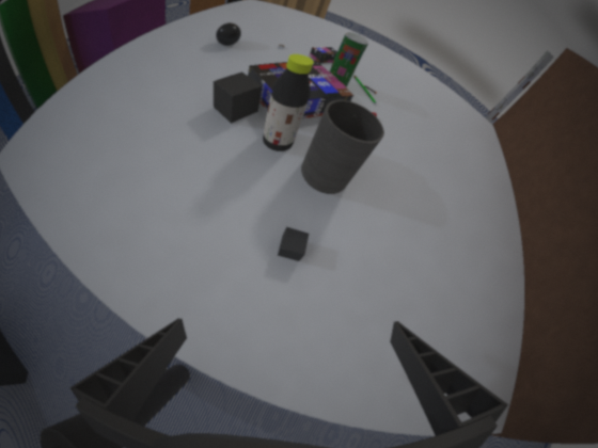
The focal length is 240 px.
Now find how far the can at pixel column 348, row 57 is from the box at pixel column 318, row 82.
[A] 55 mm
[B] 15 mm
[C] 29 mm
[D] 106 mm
D
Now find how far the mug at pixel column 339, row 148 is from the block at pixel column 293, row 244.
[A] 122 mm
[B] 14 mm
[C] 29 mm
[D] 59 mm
A
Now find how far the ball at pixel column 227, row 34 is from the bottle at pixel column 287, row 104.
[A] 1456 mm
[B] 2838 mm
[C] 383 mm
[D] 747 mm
C
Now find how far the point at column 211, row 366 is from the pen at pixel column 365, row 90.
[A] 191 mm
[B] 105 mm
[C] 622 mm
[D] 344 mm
C
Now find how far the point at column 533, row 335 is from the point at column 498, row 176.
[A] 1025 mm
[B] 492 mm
B
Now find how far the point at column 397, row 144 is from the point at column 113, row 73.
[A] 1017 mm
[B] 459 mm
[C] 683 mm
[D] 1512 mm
C
